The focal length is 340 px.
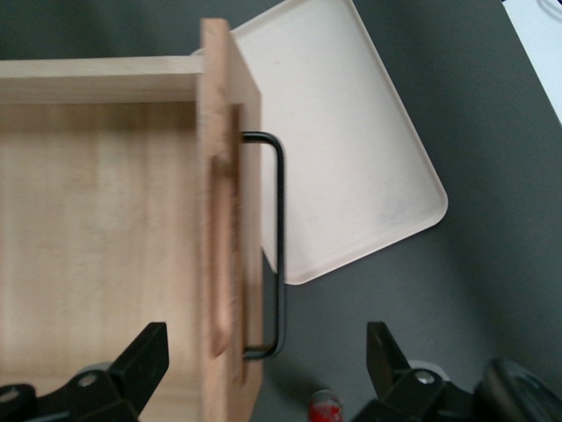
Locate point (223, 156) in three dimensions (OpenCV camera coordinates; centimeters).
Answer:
(-3.6, -3.2, 19.9)

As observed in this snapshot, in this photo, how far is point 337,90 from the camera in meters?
0.49

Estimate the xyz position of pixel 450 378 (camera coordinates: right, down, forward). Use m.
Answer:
(0.241, 0.243, 0.487)

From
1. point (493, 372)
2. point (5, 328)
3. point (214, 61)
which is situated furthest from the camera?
point (5, 328)

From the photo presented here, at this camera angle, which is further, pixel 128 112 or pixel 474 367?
pixel 474 367

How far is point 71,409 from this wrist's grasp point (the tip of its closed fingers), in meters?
0.08

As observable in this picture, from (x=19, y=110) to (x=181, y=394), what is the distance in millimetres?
293

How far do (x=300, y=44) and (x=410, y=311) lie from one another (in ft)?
1.38

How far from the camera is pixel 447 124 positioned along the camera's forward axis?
0.47m

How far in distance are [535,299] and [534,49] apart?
1.126 feet

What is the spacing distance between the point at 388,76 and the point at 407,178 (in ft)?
0.48

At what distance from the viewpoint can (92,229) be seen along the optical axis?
30.8cm

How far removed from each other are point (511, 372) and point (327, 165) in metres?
0.42

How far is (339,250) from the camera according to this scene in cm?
49.9

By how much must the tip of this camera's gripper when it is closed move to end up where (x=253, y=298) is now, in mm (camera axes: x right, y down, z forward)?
(-17, 21, 134)

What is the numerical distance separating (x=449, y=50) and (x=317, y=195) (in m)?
0.27

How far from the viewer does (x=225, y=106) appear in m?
0.20

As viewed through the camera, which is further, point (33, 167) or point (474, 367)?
point (474, 367)

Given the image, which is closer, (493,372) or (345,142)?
(493,372)

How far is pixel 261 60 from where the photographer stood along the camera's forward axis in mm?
500

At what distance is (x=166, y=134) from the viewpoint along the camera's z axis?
0.960 ft

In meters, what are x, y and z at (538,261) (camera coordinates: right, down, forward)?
(0.352, 0.070, 0.465)

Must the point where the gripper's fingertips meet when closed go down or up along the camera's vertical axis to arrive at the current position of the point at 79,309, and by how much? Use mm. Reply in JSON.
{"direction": "down", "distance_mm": 38}

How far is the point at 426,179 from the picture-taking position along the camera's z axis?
0.48m

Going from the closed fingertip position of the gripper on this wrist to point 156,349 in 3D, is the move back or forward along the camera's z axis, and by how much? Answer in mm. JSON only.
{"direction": "back", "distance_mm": 23}

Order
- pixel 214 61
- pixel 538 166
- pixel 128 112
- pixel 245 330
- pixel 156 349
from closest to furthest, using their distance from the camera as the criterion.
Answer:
1. pixel 156 349
2. pixel 214 61
3. pixel 245 330
4. pixel 128 112
5. pixel 538 166

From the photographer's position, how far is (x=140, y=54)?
52.5 centimetres
